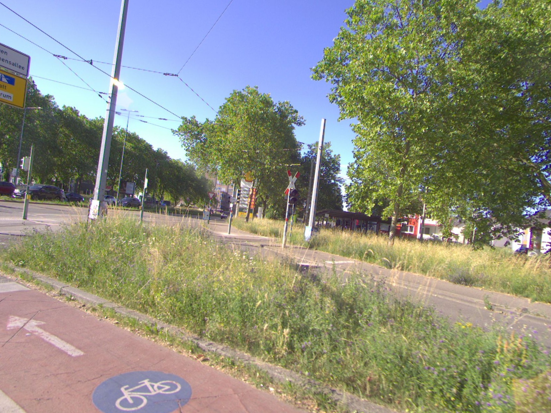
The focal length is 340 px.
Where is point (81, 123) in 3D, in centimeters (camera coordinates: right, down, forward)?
(-3425, -1410, 6053)

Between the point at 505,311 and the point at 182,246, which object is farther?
the point at 505,311

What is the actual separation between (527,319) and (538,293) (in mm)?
2653

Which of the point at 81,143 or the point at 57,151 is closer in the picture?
the point at 57,151

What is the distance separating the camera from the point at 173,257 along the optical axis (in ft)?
22.0

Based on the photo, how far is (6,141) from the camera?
48644 millimetres

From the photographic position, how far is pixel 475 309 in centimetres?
851

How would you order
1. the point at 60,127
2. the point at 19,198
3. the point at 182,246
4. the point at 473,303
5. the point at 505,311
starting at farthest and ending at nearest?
the point at 60,127 > the point at 19,198 > the point at 473,303 > the point at 505,311 > the point at 182,246

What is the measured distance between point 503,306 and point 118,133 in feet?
276

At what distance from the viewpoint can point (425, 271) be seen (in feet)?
41.3

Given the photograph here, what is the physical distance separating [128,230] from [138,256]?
2249 millimetres

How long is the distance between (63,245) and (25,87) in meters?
8.22

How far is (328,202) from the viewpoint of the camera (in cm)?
5903

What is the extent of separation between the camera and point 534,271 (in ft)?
34.3

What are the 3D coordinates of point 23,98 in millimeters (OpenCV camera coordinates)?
(-8497, -3496, 11623)

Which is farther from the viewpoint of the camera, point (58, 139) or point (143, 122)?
point (58, 139)

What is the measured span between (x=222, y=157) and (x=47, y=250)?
2788 cm

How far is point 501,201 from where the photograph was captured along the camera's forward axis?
21.6 m

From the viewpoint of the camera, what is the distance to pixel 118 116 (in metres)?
17.3

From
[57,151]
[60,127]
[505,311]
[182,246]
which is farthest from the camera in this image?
[60,127]

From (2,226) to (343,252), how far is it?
1374 cm

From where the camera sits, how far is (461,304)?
8804 millimetres

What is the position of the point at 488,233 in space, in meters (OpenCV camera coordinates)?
(11.79, 1.43, 18.71)
